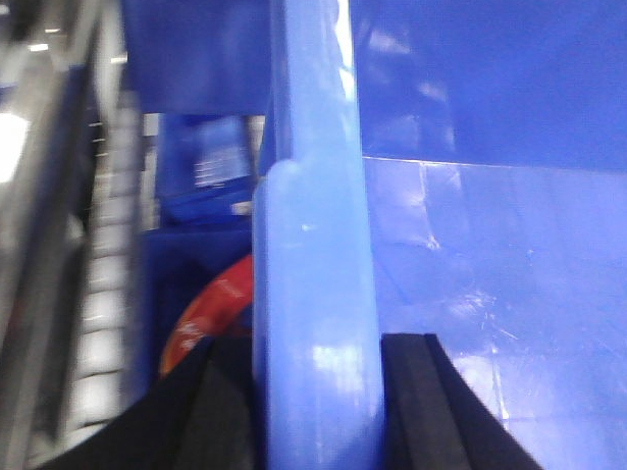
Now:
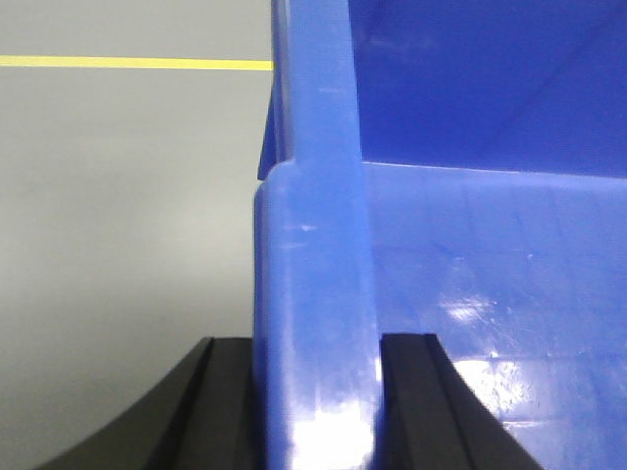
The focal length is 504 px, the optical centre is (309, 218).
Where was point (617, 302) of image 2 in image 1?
[613, 296]
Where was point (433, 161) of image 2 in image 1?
[428, 156]
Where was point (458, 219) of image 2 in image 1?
[453, 213]
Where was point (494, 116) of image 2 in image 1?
[486, 110]
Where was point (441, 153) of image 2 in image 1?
[436, 147]
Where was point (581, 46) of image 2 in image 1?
[568, 38]
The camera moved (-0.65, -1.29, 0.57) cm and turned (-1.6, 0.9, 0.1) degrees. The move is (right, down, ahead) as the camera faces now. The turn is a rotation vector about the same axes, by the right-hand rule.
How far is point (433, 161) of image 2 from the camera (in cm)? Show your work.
Same point in image 1: (428, 156)
Lens distortion: small
With the camera's turn undone = (428, 156) rotated by (1.6, -0.9, -0.1) degrees = (420, 142)
Shift in y = 142 - 161 = -19 px
Pixels from centre = 142 - 218 = -76 px
Depth = (focal length * move down - pixels from centre * move ahead) / shift = (504 * (-1.29) - (-76) * 0.57) / (-19) = (-650.16 - (-43.32)) / (-19) = -606.84 / (-19) = 31.9 cm
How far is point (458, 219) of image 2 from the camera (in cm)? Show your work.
Same point in image 1: (453, 213)
Lens distortion: small
With the camera's turn undone = (453, 213) rotated by (1.6, -0.9, -0.1) degrees = (445, 199)
Shift in y = 199 - 219 = -20 px
Pixels from centre = 199 - 218 = -19 px
Depth = (focal length * move down - pixels from centre * move ahead) / shift = (504 * (-1.29) - (-19) * 0.57) / (-20) = (-650.16 - (-10.83)) / (-20) = -639.33 / (-20) = 32.0 cm
